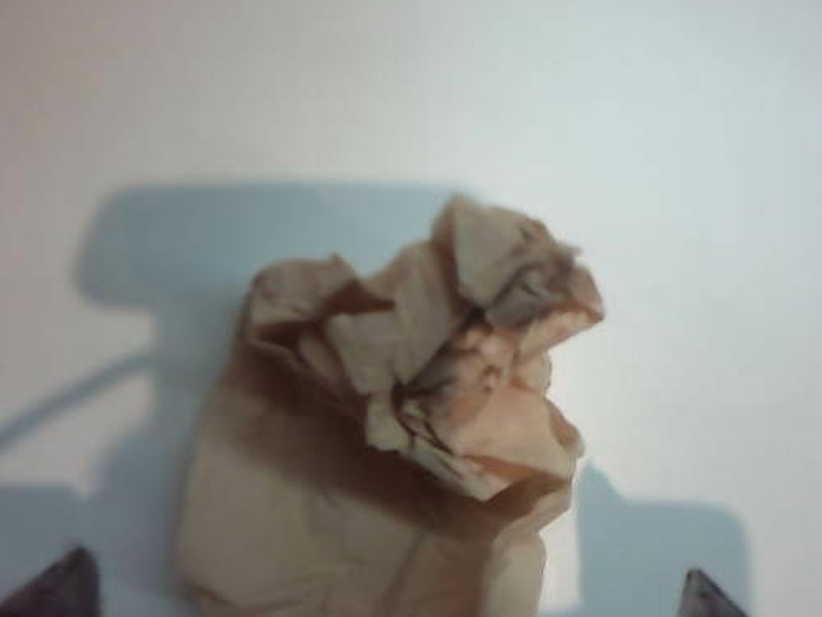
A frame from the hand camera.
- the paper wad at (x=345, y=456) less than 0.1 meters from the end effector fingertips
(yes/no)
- Yes.
